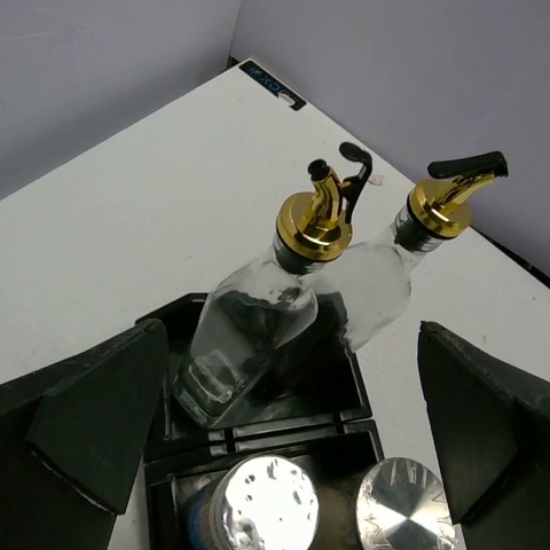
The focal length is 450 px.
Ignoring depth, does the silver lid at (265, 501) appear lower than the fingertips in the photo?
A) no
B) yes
B
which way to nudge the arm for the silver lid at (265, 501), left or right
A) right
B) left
B
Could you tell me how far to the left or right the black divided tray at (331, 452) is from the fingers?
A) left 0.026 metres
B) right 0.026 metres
B
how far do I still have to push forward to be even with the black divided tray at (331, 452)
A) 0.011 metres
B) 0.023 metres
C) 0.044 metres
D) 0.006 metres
C
